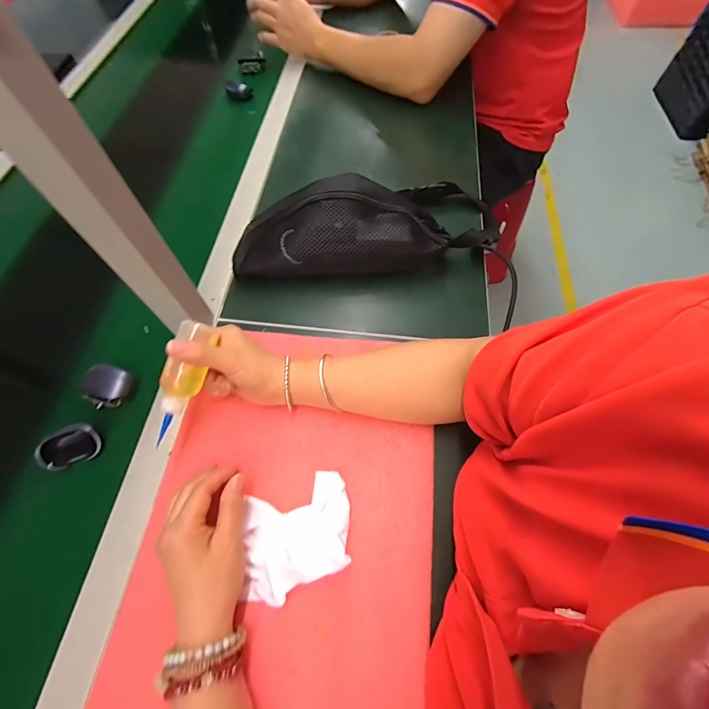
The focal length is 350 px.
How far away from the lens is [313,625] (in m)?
0.30

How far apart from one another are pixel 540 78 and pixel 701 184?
4.676 feet

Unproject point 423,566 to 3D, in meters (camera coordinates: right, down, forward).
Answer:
(0.063, 0.194, 0.321)

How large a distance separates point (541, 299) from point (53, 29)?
172.8 centimetres

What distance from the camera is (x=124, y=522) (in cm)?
34.3

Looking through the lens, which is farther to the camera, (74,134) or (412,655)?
(412,655)

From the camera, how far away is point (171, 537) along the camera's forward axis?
0.897 ft

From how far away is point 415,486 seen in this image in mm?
356

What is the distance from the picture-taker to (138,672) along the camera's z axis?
296 millimetres

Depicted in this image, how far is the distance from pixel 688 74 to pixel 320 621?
2.43 metres

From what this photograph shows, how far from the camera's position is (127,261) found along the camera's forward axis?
0.32 metres

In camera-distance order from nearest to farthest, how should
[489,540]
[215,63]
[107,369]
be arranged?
[489,540]
[107,369]
[215,63]

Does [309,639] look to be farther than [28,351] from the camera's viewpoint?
No

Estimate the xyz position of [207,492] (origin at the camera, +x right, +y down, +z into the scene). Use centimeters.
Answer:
(-12.9, 12.1, 30.9)

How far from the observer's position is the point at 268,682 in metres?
0.28

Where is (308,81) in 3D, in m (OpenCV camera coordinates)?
(-0.090, -0.528, 0.679)

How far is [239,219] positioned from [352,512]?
1.456ft

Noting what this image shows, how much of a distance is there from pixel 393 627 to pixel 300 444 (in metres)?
0.18

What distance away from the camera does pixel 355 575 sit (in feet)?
1.04

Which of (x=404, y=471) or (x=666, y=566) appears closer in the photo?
(x=666, y=566)

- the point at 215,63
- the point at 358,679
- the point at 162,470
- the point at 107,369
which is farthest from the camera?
the point at 215,63

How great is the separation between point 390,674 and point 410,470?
6.45 inches

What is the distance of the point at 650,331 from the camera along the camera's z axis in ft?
0.47
